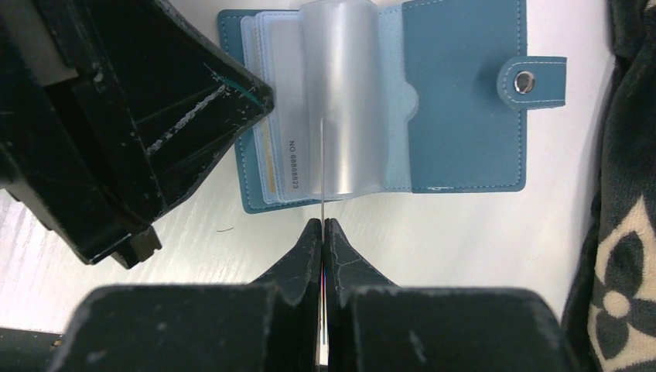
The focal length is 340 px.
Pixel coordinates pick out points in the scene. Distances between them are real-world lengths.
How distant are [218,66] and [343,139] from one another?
2.64 inches

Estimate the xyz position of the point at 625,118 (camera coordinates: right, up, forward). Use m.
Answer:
(0.225, 0.051, 0.250)

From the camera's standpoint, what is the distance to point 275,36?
0.543 ft

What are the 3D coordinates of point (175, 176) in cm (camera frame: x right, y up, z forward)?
(-5.4, 0.4, 11.9)

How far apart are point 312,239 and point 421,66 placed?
0.384ft

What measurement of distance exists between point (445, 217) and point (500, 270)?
78mm

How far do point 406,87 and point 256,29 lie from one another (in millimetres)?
83

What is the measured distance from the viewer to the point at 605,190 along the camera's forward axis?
0.264m

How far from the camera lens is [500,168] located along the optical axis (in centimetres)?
17.8

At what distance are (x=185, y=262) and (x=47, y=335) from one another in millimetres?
72

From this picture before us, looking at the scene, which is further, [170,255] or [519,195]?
[519,195]

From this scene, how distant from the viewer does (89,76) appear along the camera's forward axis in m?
0.076

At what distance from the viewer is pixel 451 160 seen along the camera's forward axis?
0.184 m

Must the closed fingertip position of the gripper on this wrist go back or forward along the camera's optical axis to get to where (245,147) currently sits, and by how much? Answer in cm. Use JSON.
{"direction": "forward", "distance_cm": 2.5}

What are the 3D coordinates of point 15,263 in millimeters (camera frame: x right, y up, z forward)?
(-145, -36, 155)

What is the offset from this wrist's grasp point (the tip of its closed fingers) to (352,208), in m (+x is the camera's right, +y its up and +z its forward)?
(0.018, 0.004, 0.060)

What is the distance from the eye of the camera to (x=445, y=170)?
7.31 inches

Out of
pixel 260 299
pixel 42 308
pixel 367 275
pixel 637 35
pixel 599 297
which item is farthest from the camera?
pixel 599 297

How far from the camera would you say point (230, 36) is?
0.537 feet

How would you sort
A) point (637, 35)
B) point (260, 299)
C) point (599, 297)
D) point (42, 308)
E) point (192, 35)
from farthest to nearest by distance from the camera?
point (599, 297)
point (637, 35)
point (42, 308)
point (192, 35)
point (260, 299)

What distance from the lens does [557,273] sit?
0.963 feet

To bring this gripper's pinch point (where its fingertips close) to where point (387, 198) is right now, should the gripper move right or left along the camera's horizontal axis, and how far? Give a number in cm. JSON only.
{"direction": "right", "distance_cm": 4.1}

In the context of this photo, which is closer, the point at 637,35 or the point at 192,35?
the point at 192,35

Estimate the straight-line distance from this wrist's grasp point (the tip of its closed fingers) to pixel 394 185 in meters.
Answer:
0.060

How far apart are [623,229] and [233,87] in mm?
293

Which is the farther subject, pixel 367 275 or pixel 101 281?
pixel 101 281

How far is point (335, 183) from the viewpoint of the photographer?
16.7 centimetres
